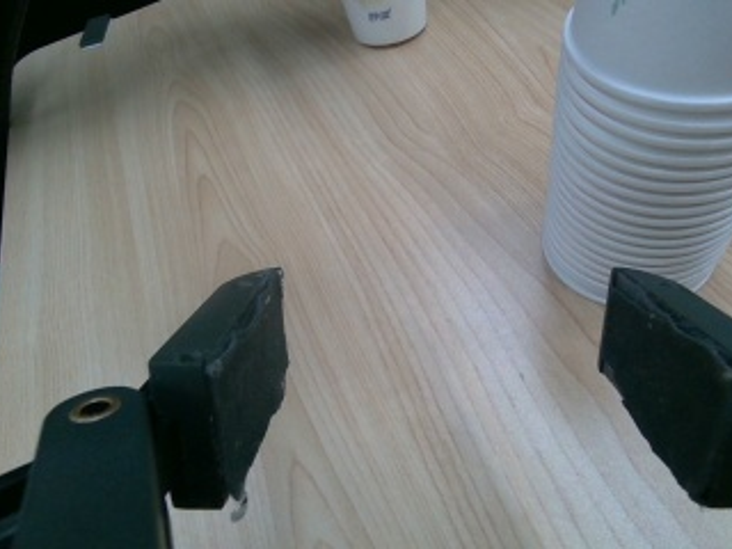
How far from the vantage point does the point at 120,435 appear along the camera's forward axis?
0.207 ft

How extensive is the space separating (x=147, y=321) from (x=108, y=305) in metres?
0.03

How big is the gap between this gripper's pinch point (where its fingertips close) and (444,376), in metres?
0.10

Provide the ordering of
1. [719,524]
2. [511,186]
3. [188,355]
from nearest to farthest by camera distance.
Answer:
[188,355]
[719,524]
[511,186]

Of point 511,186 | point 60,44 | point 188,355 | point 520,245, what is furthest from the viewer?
point 60,44

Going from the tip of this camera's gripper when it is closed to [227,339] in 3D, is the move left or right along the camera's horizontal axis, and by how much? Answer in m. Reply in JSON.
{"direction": "left", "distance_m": 0.038}

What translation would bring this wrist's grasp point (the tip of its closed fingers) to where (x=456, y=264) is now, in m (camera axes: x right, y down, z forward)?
(0.025, -0.011, 0.118)

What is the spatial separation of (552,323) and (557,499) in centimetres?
6.9

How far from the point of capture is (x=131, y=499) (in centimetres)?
5.3

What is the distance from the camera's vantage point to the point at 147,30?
1.414 feet

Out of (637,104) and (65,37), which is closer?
(637,104)

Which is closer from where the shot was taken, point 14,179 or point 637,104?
point 637,104

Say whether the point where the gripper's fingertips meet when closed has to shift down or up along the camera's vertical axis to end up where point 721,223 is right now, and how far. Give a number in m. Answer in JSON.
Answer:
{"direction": "up", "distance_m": 0.023}

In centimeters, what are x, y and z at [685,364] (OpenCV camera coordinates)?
(4.8, 1.4, 7.1)

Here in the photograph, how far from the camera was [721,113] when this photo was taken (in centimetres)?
11.9

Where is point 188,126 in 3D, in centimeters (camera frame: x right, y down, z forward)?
(-11.7, -9.8, 33.8)

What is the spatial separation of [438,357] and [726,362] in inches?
5.71

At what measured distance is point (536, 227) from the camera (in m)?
0.23

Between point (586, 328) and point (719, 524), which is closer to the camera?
point (719, 524)

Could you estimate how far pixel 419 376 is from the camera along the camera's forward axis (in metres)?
0.20

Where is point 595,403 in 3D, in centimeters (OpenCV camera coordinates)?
(8.7, 4.9, 18.0)

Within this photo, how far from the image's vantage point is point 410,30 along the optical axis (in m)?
0.33

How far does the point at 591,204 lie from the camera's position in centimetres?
16.4

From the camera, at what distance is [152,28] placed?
0.43 meters

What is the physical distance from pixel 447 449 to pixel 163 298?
161 millimetres

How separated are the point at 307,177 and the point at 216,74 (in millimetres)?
145

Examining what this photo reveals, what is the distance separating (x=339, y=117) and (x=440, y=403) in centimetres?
19.3
